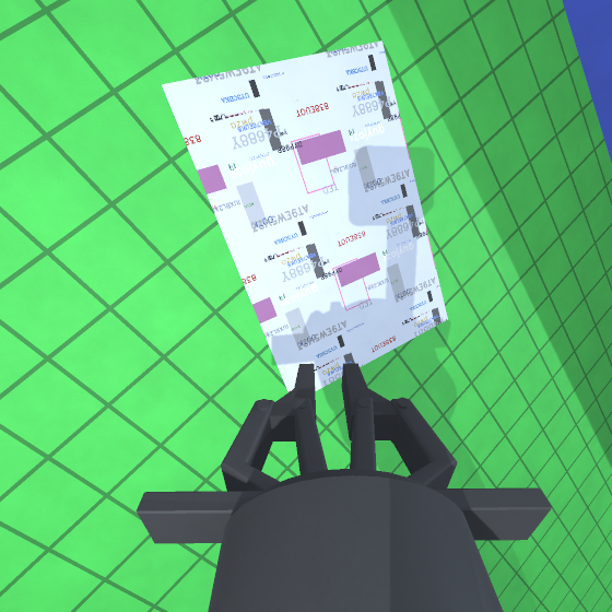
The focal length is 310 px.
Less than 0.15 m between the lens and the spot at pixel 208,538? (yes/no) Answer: yes
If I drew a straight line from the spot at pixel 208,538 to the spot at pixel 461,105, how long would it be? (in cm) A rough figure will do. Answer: ~43 cm
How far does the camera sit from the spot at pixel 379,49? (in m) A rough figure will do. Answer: ~0.29 m
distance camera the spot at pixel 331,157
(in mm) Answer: ~292 mm
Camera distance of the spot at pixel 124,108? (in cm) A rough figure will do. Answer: ~23 cm
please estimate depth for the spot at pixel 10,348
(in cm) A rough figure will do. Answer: ~23 cm
